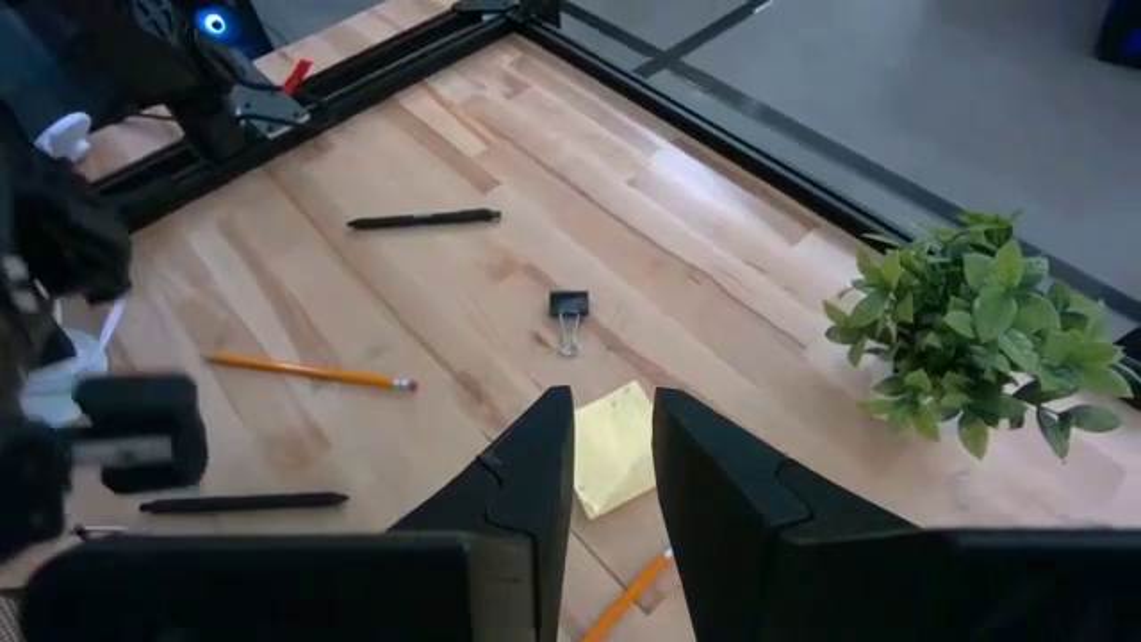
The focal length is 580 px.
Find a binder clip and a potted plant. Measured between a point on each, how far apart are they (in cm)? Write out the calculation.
Binder clip: pixel (567, 311), depth ≈ 47.7 cm
Potted plant: pixel (985, 332), depth ≈ 28.9 cm
Offset in the image plane ≈ 20.9 cm
Depth offset = 47.7 − 28.9 = 18.8 cm
Straight-line distance = √(offset in the image plane² + depth offset²) = √(20.9² + 18.8²) = 28.1 cm
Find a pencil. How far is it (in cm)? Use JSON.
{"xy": [227, 359], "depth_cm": 47.0}
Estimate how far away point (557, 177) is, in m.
0.58
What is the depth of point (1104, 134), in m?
1.80
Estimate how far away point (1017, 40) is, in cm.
210.0
